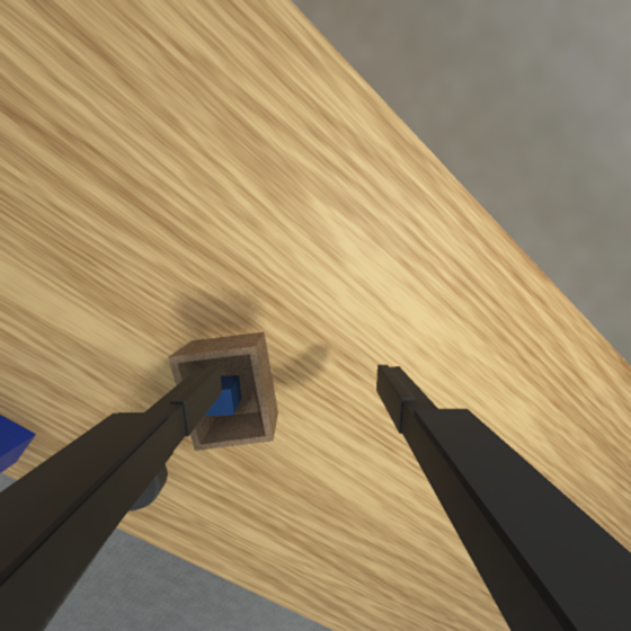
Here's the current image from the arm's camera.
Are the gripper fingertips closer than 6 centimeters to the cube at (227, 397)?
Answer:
No
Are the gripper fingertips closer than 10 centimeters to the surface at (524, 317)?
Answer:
No
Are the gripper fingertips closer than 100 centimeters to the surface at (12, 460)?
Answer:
Yes
